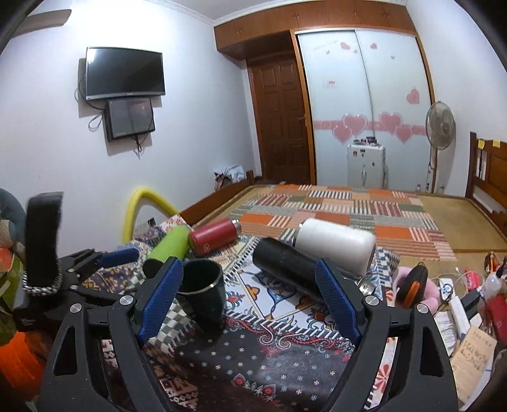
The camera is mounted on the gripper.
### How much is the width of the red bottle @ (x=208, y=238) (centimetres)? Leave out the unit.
6.2

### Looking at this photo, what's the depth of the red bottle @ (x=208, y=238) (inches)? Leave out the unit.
17.0

